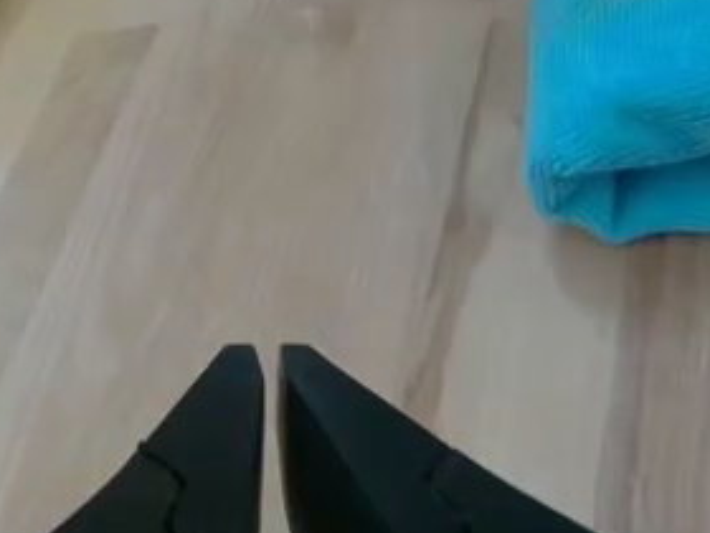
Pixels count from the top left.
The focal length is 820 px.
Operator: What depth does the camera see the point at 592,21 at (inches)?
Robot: It's 8.0 inches away.
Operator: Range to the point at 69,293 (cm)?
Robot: I'd estimate 27.9 centimetres.
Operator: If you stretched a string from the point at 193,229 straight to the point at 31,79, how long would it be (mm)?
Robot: roughly 143 millimetres
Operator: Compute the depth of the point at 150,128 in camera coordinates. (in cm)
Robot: It's about 30.8 centimetres away.
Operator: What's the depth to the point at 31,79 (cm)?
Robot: It's about 35.4 centimetres away.
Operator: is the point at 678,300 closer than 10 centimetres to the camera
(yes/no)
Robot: no
